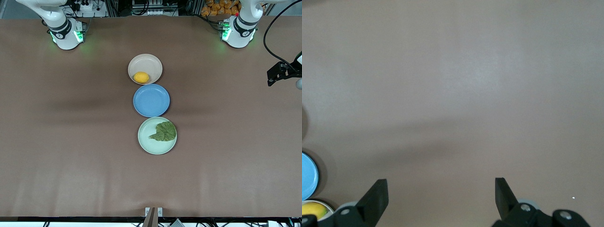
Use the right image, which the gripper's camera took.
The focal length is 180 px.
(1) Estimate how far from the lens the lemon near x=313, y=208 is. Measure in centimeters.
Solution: 64.1 centimeters
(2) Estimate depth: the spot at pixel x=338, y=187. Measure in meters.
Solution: 0.666 meters
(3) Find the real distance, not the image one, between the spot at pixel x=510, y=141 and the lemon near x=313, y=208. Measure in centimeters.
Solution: 73.4 centimeters
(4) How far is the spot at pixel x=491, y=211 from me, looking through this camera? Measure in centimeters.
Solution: 67.0 centimeters
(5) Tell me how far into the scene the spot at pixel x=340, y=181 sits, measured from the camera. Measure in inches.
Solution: 26.1 inches
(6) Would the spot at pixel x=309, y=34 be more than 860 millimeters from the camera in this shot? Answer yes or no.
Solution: No
